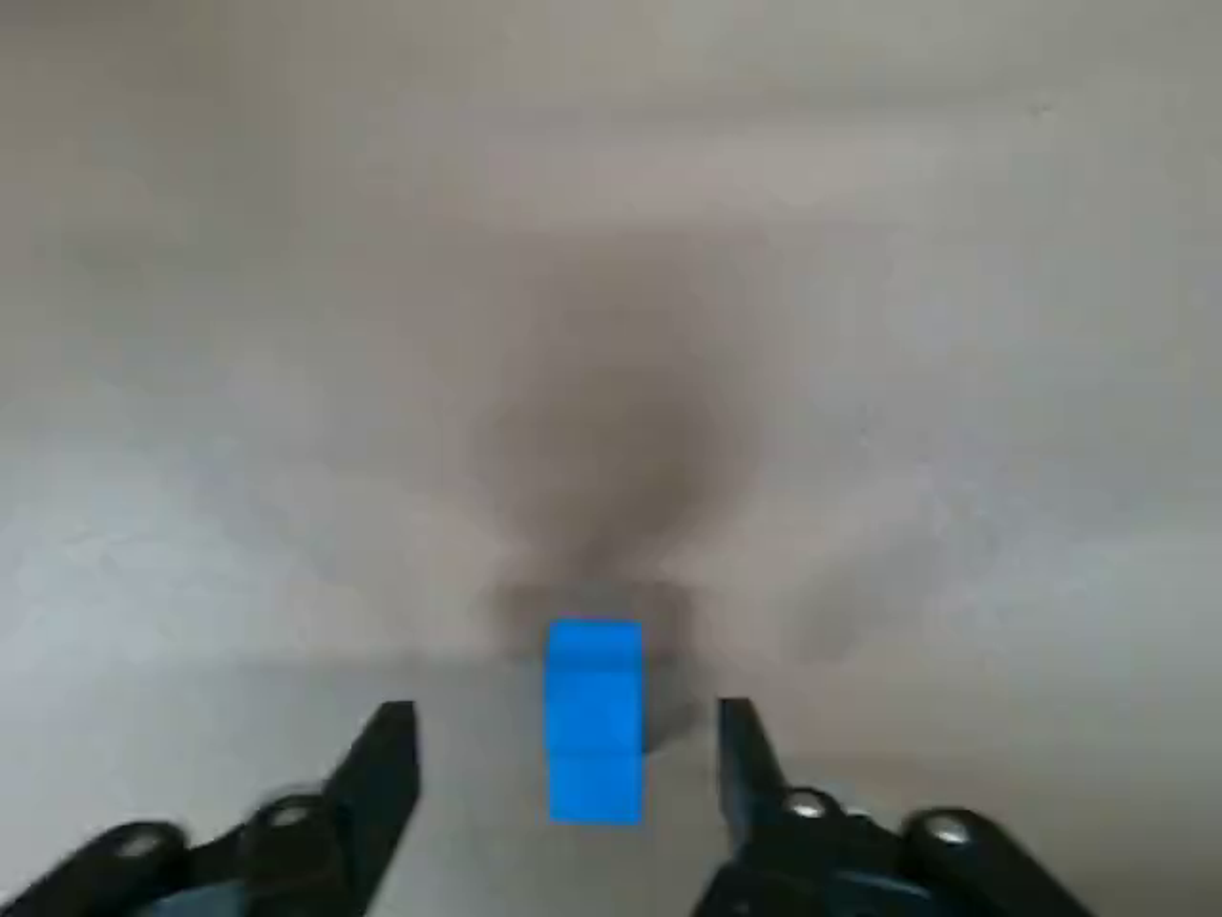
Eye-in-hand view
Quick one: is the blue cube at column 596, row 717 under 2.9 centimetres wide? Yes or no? Yes.
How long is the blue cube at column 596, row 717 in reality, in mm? 41 millimetres.
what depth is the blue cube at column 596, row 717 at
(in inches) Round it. 5 inches.
